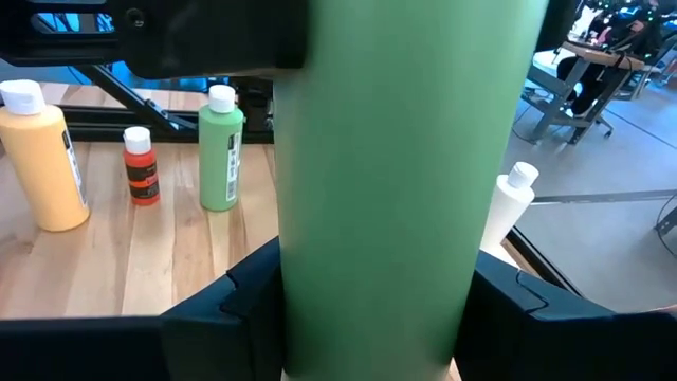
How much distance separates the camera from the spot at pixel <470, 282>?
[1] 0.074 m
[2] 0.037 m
1
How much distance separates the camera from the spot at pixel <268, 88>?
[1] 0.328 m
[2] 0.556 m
2
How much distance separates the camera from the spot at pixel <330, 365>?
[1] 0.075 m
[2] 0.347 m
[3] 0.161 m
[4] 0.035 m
1
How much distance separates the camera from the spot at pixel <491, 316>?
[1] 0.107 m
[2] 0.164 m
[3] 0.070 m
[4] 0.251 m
3
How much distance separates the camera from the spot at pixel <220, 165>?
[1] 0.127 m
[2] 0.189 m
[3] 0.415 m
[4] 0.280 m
3
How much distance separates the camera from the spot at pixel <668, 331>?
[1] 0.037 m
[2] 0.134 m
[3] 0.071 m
1
